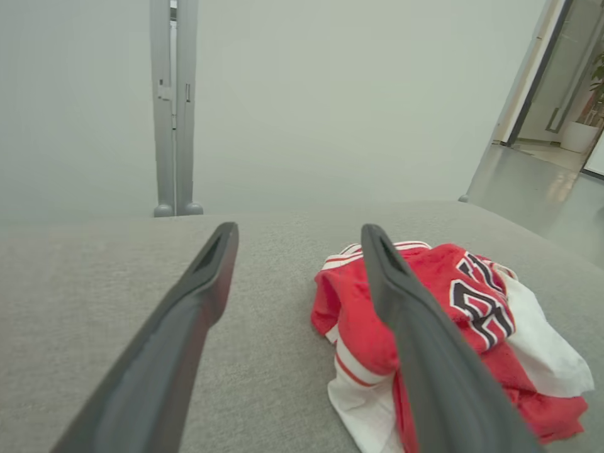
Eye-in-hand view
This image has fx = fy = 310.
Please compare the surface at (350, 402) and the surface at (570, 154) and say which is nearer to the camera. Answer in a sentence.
Depth-wise, of the surface at (350, 402) and the surface at (570, 154), the nearer is the surface at (350, 402).
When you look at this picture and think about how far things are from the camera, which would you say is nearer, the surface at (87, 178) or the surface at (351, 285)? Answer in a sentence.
Of the surface at (87, 178) and the surface at (351, 285), nearest the camera position is the surface at (351, 285).
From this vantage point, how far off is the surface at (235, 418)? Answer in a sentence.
The distance between the camera and the surface at (235, 418) comes out to 18.8 cm.
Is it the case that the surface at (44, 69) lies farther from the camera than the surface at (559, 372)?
Yes.
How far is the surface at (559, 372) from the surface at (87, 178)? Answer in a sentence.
A string stretched from the surface at (559, 372) to the surface at (87, 178) would measure 73.0 cm.
